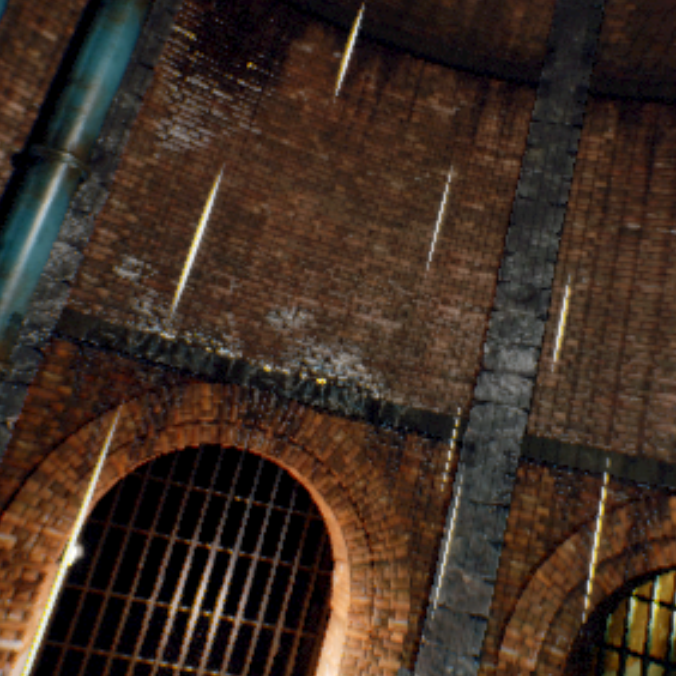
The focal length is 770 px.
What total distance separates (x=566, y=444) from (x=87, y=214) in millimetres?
6018

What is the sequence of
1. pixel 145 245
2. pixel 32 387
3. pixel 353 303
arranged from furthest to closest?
pixel 353 303, pixel 145 245, pixel 32 387

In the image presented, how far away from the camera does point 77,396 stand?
8.77 meters

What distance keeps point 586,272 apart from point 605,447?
7.18 ft

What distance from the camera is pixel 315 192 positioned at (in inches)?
387

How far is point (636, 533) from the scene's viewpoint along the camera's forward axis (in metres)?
8.41

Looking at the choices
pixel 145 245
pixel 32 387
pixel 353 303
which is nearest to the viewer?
pixel 32 387

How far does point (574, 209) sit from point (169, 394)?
552cm

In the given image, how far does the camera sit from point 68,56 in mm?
8705

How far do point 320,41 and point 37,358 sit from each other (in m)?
5.34

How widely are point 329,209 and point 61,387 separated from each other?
374 cm

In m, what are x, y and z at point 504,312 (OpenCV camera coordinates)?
(2.10, -0.34, 9.39)

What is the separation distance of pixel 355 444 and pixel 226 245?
9.37 feet

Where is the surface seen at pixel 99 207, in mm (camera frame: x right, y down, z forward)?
(-2589, -1491, 8720)

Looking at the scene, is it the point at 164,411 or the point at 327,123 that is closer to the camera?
the point at 164,411

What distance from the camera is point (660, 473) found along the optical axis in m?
8.47

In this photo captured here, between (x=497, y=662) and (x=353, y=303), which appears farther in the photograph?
(x=353, y=303)

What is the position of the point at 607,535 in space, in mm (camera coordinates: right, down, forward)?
(3027, 2160, 8518)

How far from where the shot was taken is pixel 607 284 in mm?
9342

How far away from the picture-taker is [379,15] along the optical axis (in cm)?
1033

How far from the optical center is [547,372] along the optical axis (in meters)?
9.31

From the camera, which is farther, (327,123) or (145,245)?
(327,123)

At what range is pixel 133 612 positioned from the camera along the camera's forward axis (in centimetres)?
2009
